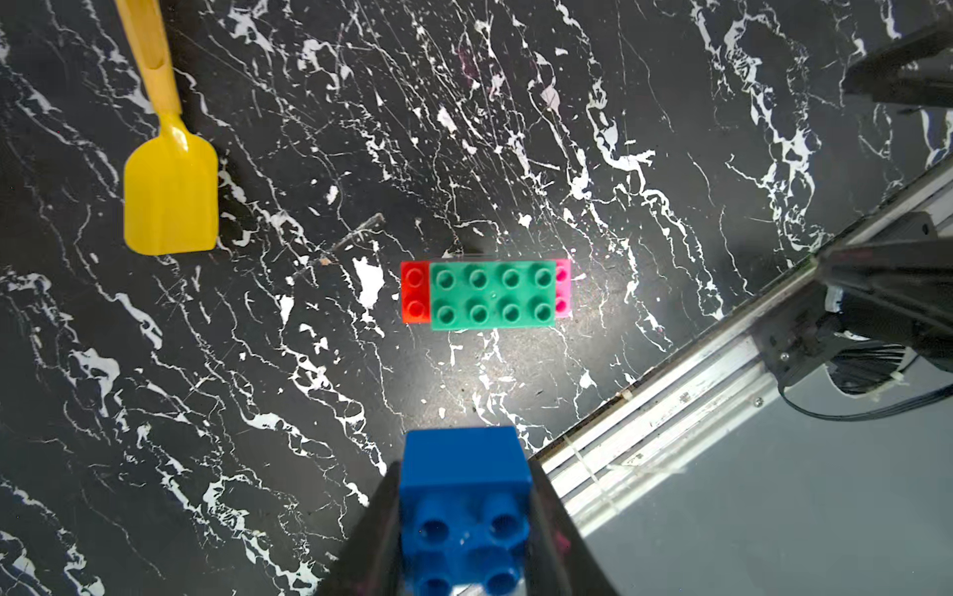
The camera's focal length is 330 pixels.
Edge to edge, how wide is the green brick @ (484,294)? 1.2 inches
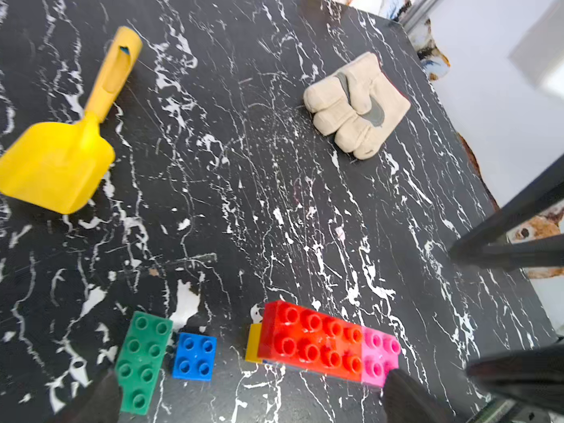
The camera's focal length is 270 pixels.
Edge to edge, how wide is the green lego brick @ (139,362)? 1.2 inches
